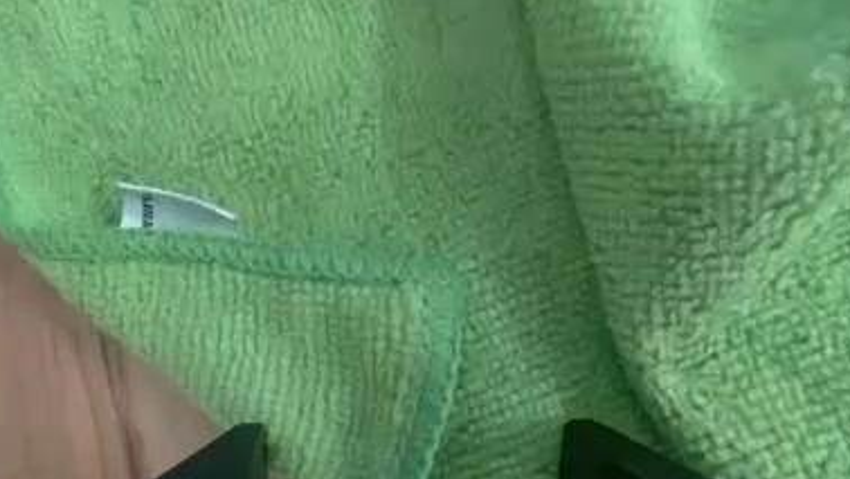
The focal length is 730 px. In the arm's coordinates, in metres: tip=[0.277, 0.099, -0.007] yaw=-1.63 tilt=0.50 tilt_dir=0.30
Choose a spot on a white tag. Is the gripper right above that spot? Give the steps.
White tag: at (169, 208)
Spot straight below the gripper: (414, 452)
Gap right in the picture ≈ -0.038 m
Gap up in the picture ≈ 0.039 m
Picture right, in the arm's axes = (cos(yaw), sin(yaw)) = (cos(-1.63), sin(-1.63)) = (-0.059, -0.998)
Picture up, in the arm's axes = (-sin(yaw), cos(yaw)) = (0.998, -0.059)
Move = gap right × picture right + gap up × picture up = -0.038 × (-0.059, -0.998) + 0.039 × (0.998, -0.059) = (0.041, 0.036) m
New position = tip + move = (0.277, 0.099) + (0.041, 0.036) = (0.318, 0.135) m
Length of the move = √(0.041² + 0.036²) = 0.055 m
Lined up (within 0.02 m)? 0.055 ≥ 0.02, so no
